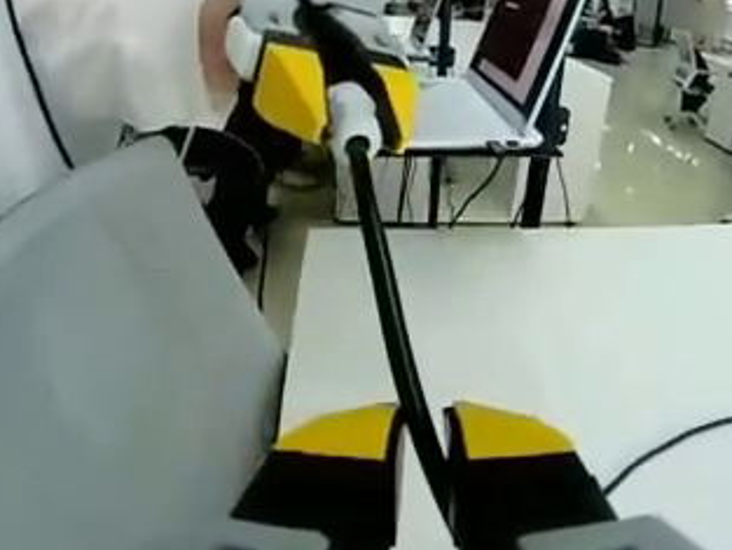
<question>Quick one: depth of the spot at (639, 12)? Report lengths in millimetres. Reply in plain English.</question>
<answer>From the lens, the spot at (639, 12) is about 4349 millimetres away.</answer>
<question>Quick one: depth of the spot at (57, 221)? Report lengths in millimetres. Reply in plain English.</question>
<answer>From the lens, the spot at (57, 221) is about 258 millimetres away.</answer>
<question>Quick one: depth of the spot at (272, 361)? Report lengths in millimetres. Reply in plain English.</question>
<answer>From the lens, the spot at (272, 361) is about 455 millimetres away.</answer>
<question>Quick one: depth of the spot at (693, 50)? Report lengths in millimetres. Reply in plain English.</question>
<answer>From the lens, the spot at (693, 50) is about 3350 millimetres away.</answer>
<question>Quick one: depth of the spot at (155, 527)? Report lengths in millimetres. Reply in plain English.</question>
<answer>From the lens, the spot at (155, 527) is about 279 millimetres away.</answer>
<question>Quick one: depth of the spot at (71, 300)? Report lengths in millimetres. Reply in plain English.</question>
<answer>From the lens, the spot at (71, 300) is about 261 millimetres away.</answer>
